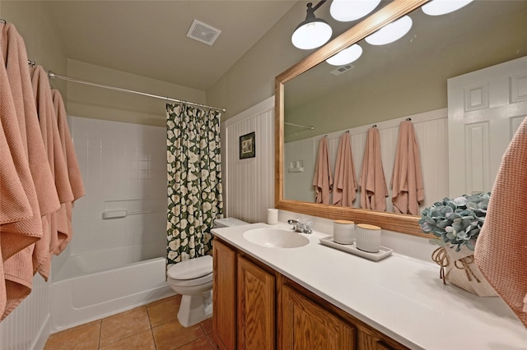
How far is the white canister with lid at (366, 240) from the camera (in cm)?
88.4
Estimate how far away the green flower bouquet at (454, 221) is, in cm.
58.9
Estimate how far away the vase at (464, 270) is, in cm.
58.9
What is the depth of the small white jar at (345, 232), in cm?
99.2
